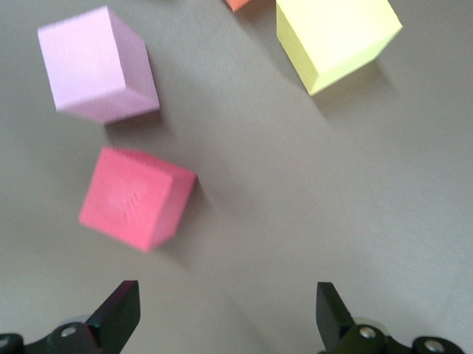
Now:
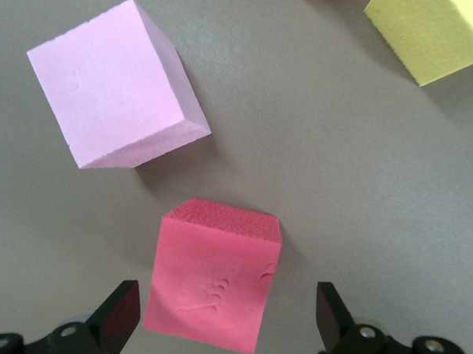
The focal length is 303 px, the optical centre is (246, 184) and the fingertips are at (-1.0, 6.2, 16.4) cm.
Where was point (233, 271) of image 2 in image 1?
[139, 190]
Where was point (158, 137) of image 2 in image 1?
[111, 97]
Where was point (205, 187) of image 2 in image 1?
[151, 146]
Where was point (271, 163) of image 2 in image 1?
[199, 135]
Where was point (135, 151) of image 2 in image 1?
[97, 106]
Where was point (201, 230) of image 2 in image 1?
[124, 160]
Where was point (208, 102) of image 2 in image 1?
[163, 86]
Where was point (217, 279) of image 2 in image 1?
[130, 194]
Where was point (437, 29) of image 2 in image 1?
[300, 54]
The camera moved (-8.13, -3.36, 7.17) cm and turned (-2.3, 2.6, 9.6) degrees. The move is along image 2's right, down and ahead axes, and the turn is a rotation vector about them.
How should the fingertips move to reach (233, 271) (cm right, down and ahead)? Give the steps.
Match in image 1: (139, 190)
Lens distortion: small
With the camera's turn undone = (139, 190) rotated by (2.3, -2.6, -9.6) degrees = (125, 197)
Parallax in x = 125 − 233 = -108 px
Pixels from centre = 125 − 246 = -121 px
Depth = (focal length × move right − pixels from centre × move ahead) / parallax = (303 × (-8.13) − (-121) × 7.17) / (-108) = (-2463.39 − (-867.57)) / (-108) = -1595.82 / (-108) = 14.8 cm
Right of the camera = (x − centre x) × depth / focal length = (233 − 246) × 14.8 / 303 = -0.6 cm
Down from the camera = (y − centre y) × depth / focal length = (271 − 184) × 14.8 / 303 = 4.2 cm
Offset = (right, down, depth) − fingertips = (-0.6, 4.2, 14.8) − (-1.0, 6.2, 16.4) = (0.4, -2.0, -1.6) cm
Between the fingers? no
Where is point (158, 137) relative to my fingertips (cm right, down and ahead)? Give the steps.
Match in image 1: (111, 97)
Lens distortion: small
With the camera's turn undone = (111, 97) rotated by (2.3, -2.6, -9.6) degrees = (78, 107)
Parallax in x = 78 − 158 = -80 px
Pixels from centre = 78 − 246 = -168 px
Depth = (focal length × move right − pixels from centre × move ahead) / parallax = (303 × (-8.13) − (-168) × 7.17) / (-80) = (-2463.39 − (-1204.56)) / (-80) = -1258.83 / (-80) = 15.7 cm
Right of the camera = (x − centre x) × depth / focal length = (158 − 246) × 15.7 / 303 = -4.6 cm
Down from the camera = (y − centre y) × depth / focal length = (137 − 184) × 15.7 / 303 = -2.4 cm
Offset = (right, down, depth) − fingertips = (-4.6, -2.4, 15.7) − (-1.0, 6.2, 16.4) = (-3.6, -8.6, -0.7) cm
Between the fingers? no
